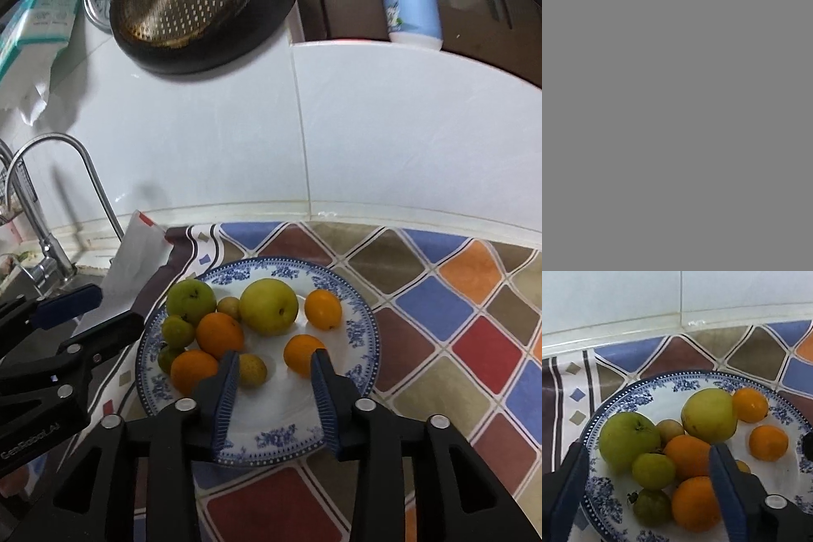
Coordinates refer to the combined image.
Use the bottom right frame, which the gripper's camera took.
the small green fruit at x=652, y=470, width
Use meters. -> I'd put it at 0.030 m.
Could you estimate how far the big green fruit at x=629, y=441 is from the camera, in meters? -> Somewhere near 0.202 m.
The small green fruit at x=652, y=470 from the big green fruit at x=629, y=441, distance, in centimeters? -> They're about 3.2 cm apart.
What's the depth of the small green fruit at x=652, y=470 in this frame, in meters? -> Close to 0.180 m.
